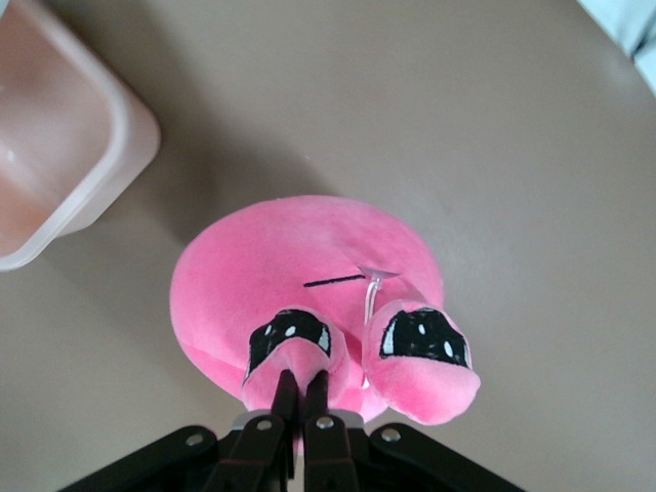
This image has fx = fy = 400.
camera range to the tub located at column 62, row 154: 50.0 cm
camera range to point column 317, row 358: 15.4 cm
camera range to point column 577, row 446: 56.8 cm
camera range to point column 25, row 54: 47.8 cm
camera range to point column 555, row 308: 53.3 cm
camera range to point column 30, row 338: 54.9 cm
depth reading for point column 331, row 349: 16.1 cm
